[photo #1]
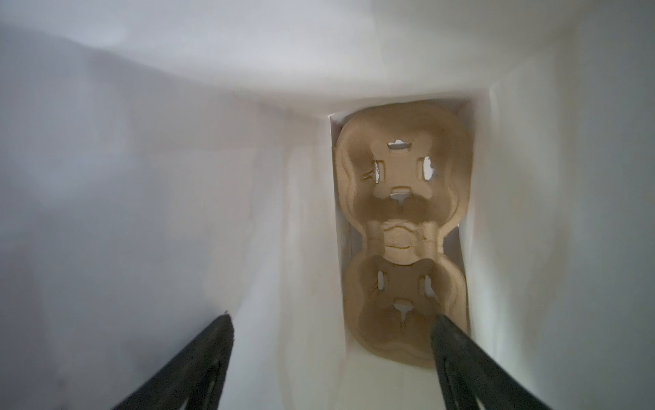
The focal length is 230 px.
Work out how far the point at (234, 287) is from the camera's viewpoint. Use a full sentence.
From the viewpoint of this photo, the point at (234, 287) is 109 mm away.
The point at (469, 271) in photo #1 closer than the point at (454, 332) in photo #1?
Nope.
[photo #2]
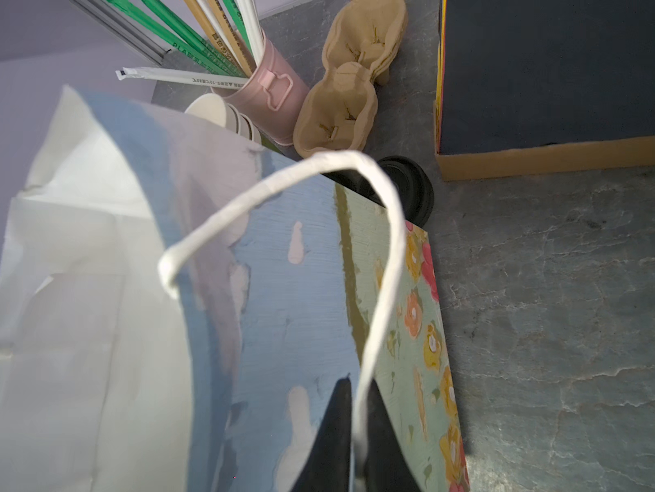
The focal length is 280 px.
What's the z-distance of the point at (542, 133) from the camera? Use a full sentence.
Relative to the camera, the point at (542, 133) sits at a depth of 215 mm.
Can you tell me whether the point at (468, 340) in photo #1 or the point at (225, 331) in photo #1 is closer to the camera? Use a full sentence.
Comparing the point at (468, 340) in photo #1 and the point at (225, 331) in photo #1, the smaller distance from the camera belongs to the point at (468, 340) in photo #1.
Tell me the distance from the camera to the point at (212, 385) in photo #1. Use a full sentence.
Relative to the camera, the point at (212, 385) in photo #1 sits at a depth of 88 mm.
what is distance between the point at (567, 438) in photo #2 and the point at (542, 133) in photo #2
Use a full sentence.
The Euclidean distance from the point at (567, 438) in photo #2 to the point at (542, 133) in photo #2 measures 240 mm.
